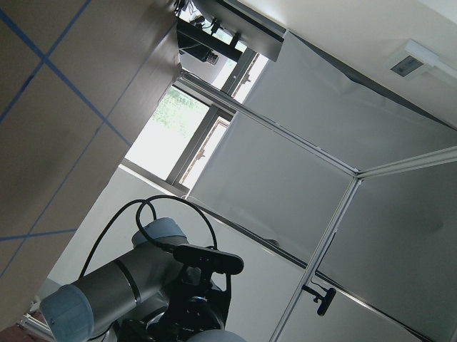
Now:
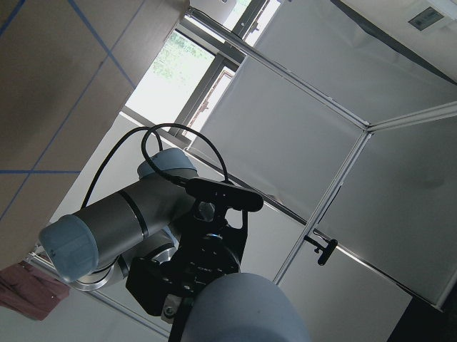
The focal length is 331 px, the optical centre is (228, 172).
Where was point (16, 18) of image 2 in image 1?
[16, 104]
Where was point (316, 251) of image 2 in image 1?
[315, 300]
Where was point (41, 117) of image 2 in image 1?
[39, 185]
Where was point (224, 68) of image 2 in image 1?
[218, 118]
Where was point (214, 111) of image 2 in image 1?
[210, 160]
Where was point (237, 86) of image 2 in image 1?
[231, 137]
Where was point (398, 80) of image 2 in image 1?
[387, 122]
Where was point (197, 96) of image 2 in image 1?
[194, 144]
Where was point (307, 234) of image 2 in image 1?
[305, 283]
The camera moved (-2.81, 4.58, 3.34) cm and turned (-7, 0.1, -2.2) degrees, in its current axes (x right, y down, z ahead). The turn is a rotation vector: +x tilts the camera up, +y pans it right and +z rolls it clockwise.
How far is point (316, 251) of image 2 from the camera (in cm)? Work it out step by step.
Match in image 1: (315, 300)
Lens distortion: small
Corrected for the turn = (315, 300) rotated by (7, -0.1, 2.2) degrees = (307, 258)
Disparity in x = 307 - 316 = -9 px, too small to triangulate
Depth by eye ≈ 135.5 cm
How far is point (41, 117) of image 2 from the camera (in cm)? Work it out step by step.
Match in image 1: (39, 185)
Lens distortion: small
Corrected for the turn = (39, 185) rotated by (7, -0.1, 2.2) degrees = (38, 137)
Disparity in y = 137 - 117 = 20 px
Pixels from centre = 137 - 172 = -35 px
Depth = (focal length · move down - pixels from centre · move ahead) / disparity = (331 · 4.58 - (-35) · 3.34) / 20 = (1515.98 - (-116.9)) / 20 = 1632.88 / 20 = 81.6 cm
